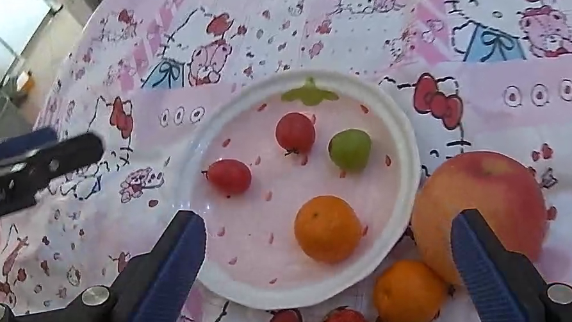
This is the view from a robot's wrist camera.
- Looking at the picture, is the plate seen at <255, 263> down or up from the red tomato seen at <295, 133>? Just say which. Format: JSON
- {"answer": "down"}
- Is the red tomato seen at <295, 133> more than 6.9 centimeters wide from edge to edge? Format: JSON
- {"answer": false}
